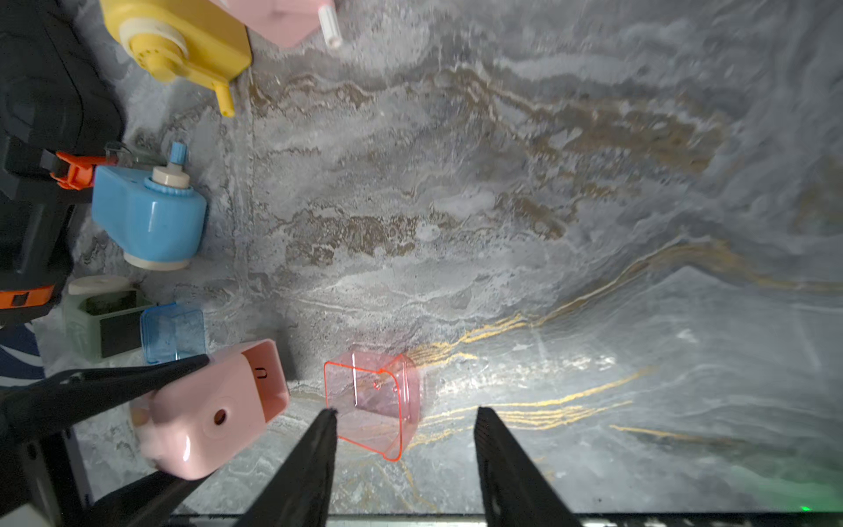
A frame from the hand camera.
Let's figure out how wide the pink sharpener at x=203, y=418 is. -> Approx. 53mm
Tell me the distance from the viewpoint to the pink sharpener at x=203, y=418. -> Approx. 169mm
